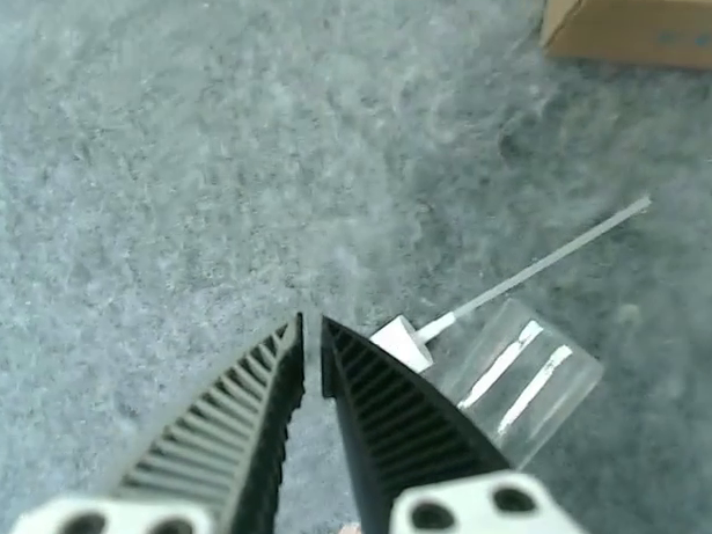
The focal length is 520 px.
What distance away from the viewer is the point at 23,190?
0.240 m

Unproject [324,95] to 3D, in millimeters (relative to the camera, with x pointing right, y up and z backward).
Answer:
(-13, 72, -221)

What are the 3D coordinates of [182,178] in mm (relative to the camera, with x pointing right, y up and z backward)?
(-76, 38, -230)

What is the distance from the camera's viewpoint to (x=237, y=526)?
0.076 metres

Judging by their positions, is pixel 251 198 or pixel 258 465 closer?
pixel 258 465

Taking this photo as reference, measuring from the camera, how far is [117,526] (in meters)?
0.069

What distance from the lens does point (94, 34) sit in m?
0.236

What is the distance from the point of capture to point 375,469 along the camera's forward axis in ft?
0.288

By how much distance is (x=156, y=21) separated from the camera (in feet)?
0.761

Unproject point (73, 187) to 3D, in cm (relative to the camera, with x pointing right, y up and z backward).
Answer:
(-12.6, 3.6, -23.7)

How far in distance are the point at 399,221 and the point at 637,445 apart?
129 millimetres

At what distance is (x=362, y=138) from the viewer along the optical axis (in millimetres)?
219

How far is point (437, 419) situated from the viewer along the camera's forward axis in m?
0.096

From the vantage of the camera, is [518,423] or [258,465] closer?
[258,465]

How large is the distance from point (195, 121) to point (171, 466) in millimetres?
177

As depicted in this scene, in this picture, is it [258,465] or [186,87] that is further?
[186,87]

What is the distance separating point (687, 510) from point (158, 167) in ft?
0.855

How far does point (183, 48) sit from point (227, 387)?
0.180 meters

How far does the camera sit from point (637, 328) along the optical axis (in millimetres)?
205

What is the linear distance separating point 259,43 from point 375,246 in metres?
0.100

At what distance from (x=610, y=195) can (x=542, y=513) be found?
165 mm
